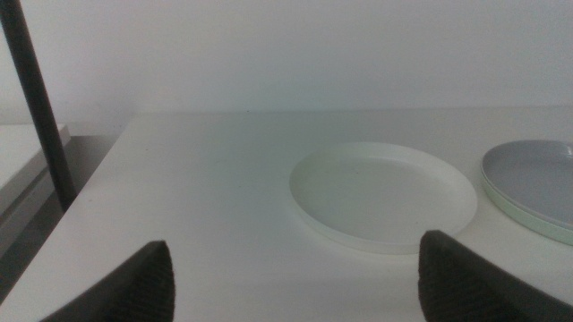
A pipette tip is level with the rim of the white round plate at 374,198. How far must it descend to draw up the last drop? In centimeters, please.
1.5 cm

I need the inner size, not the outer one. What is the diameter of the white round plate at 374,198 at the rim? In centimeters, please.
17.3 cm

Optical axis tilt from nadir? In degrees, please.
61 deg

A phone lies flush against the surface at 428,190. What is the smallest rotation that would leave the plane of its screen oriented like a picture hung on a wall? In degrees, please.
88 deg

